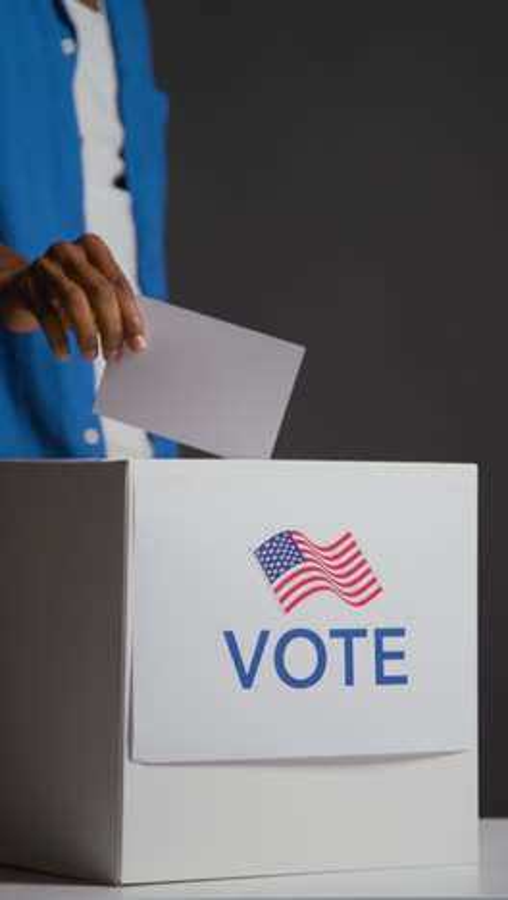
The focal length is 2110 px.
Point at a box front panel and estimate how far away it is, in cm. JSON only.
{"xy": [349, 681], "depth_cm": 158.9}
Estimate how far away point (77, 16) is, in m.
2.221
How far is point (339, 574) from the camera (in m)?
1.588
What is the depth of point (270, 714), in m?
1.564
